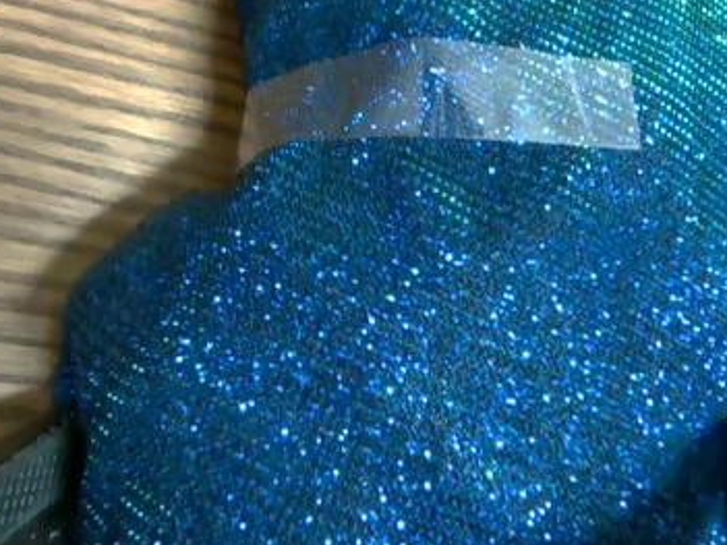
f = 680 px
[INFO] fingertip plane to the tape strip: 2.3cm.
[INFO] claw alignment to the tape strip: Right by 0.1cm, then up by 4.2cm.
